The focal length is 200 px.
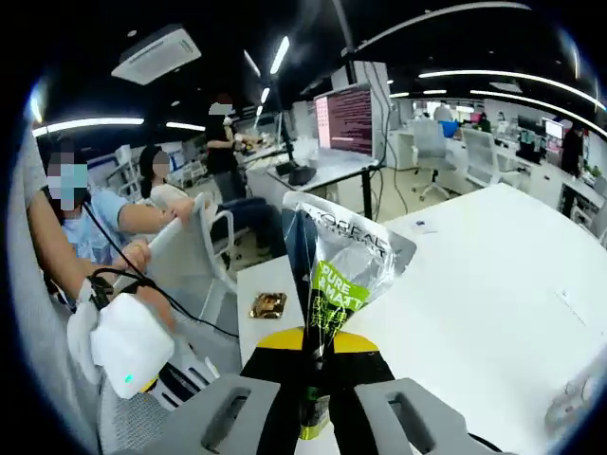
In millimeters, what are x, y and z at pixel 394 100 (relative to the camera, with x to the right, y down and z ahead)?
(2023, -3518, 4027)

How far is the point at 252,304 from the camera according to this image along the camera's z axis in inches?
13.50

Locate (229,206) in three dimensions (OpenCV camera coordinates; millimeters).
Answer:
(-613, -222, 1339)

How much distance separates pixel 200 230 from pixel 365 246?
0.56 m

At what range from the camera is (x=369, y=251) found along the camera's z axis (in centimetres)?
11.1

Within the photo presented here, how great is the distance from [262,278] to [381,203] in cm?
214.6

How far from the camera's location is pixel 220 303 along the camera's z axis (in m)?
0.64

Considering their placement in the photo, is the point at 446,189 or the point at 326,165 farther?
the point at 446,189

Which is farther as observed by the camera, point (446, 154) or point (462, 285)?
point (446, 154)

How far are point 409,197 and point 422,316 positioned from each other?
2.38 metres

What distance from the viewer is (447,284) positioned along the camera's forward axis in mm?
296

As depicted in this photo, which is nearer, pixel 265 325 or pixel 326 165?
pixel 265 325

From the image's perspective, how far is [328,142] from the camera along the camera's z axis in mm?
691

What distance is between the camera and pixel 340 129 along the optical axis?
0.60 meters

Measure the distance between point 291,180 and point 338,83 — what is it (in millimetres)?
4934

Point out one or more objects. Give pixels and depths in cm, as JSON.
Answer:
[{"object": "white table", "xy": [474, 284], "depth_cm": 27.5}]

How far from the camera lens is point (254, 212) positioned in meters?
1.31

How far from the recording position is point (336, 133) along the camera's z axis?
627mm
